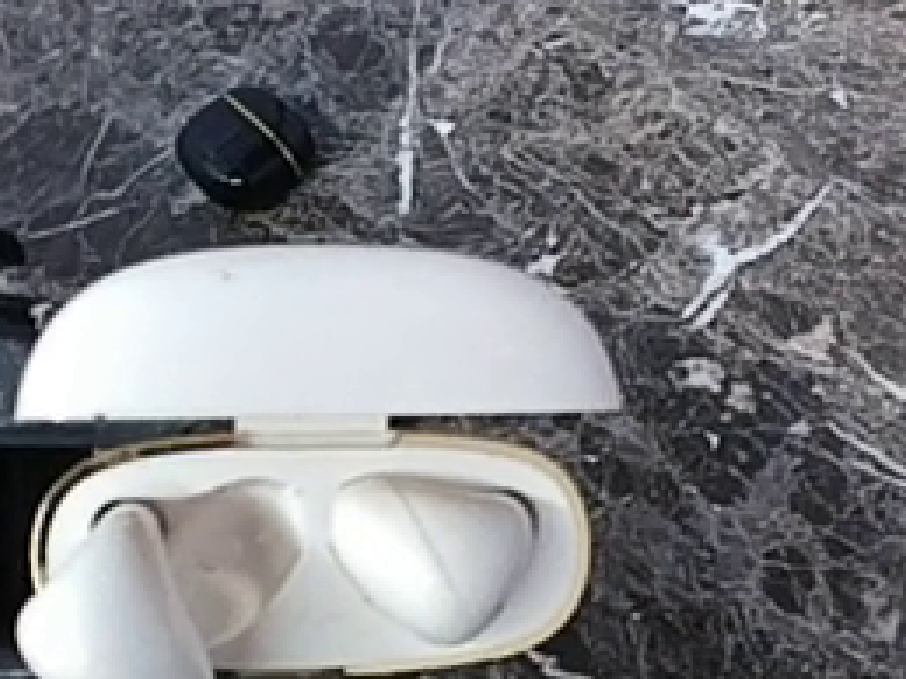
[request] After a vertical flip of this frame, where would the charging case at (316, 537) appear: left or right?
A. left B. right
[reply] A
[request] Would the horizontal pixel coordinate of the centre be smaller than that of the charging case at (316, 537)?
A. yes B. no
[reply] B
